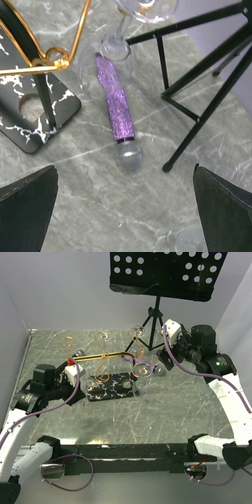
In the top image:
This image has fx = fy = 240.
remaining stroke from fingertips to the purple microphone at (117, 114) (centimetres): 25.3
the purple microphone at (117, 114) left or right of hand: left
